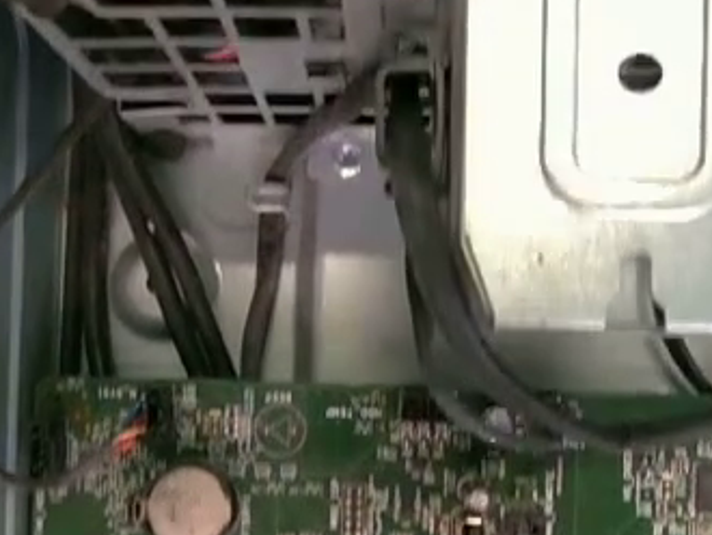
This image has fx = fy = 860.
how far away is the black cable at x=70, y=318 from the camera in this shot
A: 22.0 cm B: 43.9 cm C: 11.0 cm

A

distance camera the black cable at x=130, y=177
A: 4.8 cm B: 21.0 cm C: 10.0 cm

B

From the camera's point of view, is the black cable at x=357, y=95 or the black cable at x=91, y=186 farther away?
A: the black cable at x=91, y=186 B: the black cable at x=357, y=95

A

